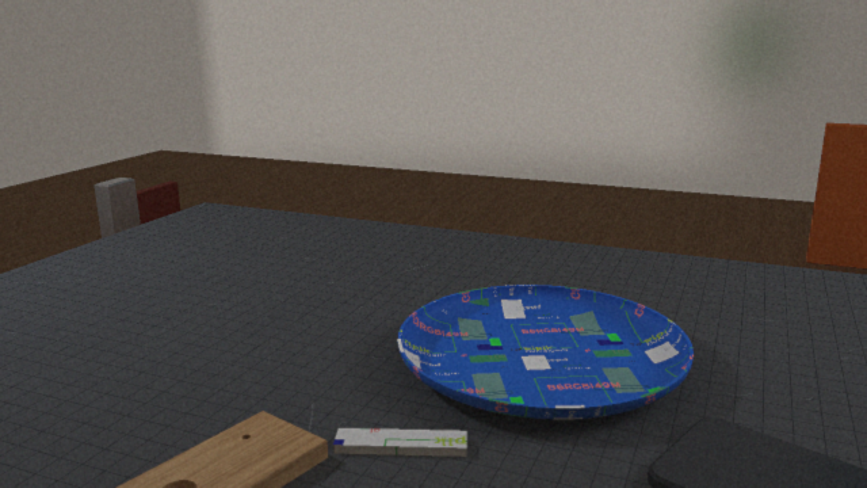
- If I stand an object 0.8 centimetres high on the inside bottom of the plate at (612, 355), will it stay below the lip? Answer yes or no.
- Yes.
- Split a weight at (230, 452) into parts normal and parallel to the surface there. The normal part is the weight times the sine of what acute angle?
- About 90 deg.
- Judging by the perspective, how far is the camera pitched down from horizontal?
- About 17 deg.
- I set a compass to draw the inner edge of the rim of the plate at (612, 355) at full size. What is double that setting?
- About 18.9 centimetres.
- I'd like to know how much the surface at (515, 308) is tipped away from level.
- About 23 deg.
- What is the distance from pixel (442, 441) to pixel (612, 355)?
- About 16.1 centimetres.
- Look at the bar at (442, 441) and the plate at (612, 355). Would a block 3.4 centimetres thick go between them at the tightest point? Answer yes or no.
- No.
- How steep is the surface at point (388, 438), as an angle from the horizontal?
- About 1 deg.
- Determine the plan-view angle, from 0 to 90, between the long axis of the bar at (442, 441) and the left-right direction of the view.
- About 3 deg.
